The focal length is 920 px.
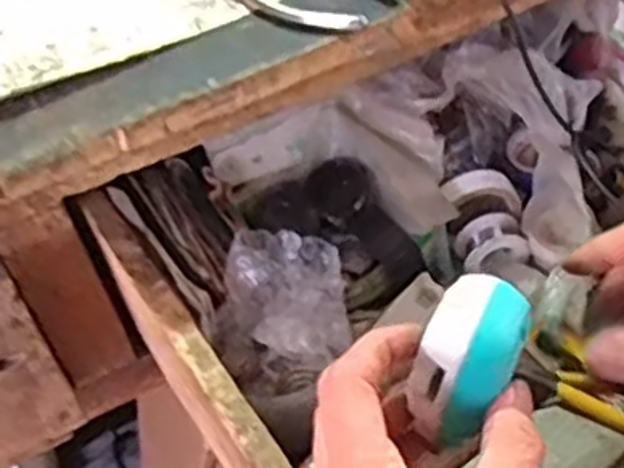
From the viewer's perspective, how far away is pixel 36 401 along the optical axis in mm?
523

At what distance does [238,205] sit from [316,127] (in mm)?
68

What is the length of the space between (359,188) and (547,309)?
0.435 ft

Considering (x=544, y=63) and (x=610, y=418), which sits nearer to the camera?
(x=610, y=418)

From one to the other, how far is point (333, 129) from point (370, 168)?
0.04m

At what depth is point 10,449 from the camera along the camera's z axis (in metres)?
0.53

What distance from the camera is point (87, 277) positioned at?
1.823 ft

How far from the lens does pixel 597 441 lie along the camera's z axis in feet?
1.51

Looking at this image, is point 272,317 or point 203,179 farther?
point 203,179

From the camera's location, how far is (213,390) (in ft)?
1.41

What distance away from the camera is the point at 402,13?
1.515 feet

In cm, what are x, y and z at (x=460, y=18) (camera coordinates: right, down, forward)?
(9.0, -13.0, 54.8)

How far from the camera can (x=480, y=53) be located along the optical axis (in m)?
0.57

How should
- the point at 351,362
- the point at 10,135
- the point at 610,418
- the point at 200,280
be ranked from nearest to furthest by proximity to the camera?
the point at 351,362
the point at 10,135
the point at 610,418
the point at 200,280

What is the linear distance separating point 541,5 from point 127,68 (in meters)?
0.28

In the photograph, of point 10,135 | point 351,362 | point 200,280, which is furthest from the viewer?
point 200,280

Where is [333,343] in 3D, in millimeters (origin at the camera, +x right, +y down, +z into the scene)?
(12, 59, 495)

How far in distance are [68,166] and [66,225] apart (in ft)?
0.31

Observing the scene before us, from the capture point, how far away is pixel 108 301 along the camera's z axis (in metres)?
0.57

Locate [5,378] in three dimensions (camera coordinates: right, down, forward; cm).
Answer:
(-16.5, 7.8, 50.6)

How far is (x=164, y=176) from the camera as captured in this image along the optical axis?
22.00 inches

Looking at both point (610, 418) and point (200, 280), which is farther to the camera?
point (200, 280)

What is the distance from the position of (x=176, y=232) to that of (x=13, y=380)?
0.390 feet
